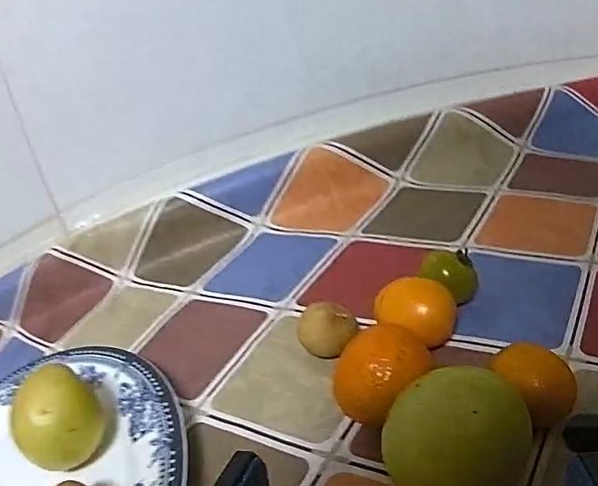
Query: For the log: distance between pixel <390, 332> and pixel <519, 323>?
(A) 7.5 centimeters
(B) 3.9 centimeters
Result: A
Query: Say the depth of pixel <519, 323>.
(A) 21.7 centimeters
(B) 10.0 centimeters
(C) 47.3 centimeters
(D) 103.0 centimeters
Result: A
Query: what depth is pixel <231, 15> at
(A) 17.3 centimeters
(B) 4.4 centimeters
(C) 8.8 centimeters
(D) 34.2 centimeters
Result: D
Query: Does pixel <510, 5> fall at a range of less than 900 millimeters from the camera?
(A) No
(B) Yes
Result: B
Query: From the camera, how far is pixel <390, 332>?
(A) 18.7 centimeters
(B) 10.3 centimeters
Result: A
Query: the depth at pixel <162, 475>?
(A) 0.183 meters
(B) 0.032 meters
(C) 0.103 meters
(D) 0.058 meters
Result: A
